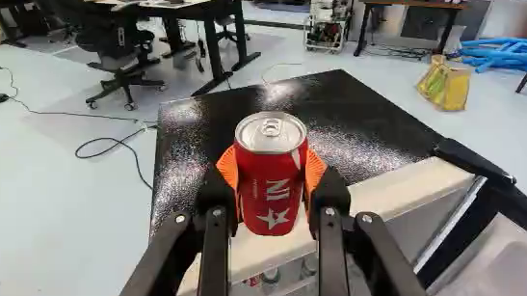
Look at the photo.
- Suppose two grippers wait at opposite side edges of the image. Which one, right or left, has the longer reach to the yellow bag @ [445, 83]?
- Left.
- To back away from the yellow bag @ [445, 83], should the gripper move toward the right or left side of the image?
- Left.
